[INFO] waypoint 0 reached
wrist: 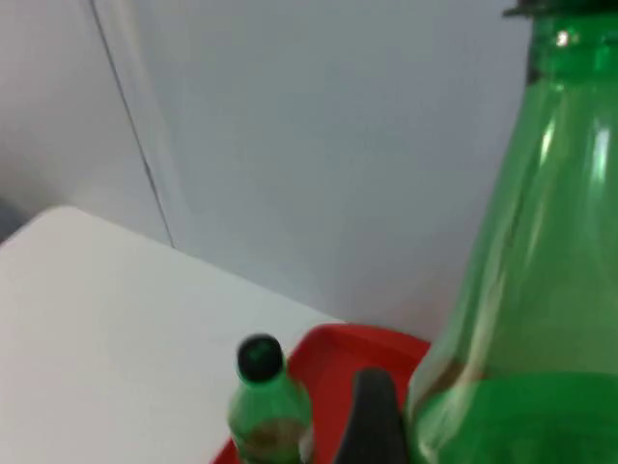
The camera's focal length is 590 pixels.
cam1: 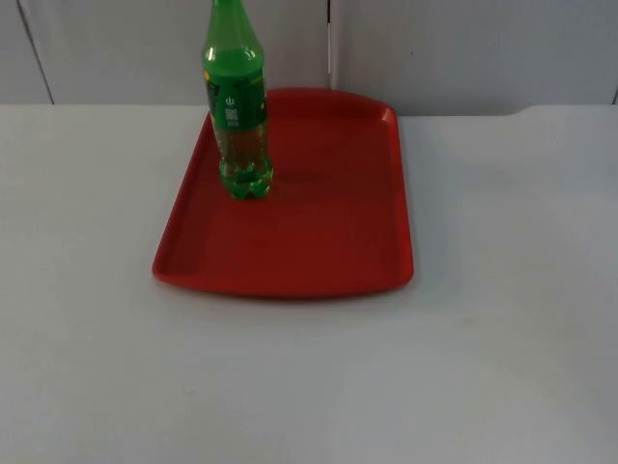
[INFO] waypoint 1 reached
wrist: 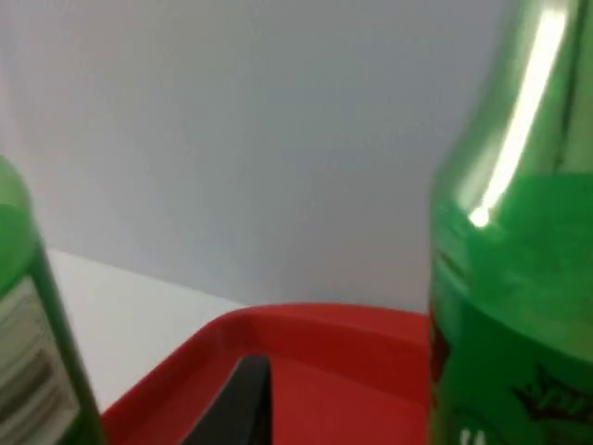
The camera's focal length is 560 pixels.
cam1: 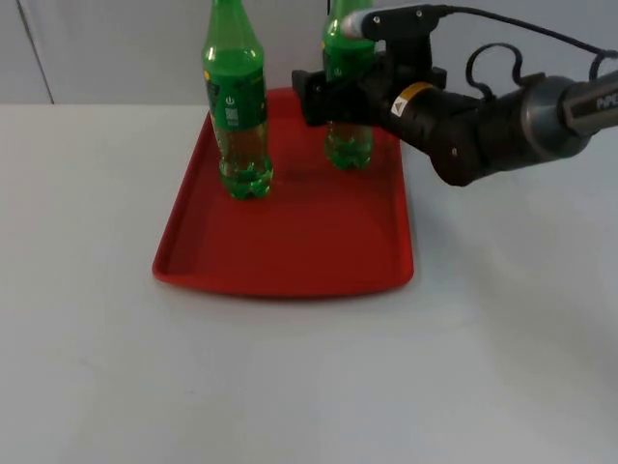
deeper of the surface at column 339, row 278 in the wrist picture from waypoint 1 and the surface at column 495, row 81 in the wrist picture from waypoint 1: the surface at column 339, row 278 in the wrist picture from waypoint 1
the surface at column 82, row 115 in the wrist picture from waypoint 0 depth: 662 millimetres
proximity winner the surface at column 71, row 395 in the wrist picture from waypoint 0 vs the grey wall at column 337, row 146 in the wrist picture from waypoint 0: the grey wall at column 337, row 146 in the wrist picture from waypoint 0
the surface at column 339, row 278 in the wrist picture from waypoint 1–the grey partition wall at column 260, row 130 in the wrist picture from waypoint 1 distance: 87 millimetres
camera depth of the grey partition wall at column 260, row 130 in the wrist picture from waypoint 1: 276 millimetres
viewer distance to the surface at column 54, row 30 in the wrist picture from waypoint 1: 315 millimetres
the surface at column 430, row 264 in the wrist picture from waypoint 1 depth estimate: 264 millimetres
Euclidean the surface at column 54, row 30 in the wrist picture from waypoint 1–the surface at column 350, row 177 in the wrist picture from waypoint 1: 188 millimetres
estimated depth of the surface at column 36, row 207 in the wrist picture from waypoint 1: 415 millimetres
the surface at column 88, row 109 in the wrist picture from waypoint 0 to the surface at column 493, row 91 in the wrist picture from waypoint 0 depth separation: 270 millimetres
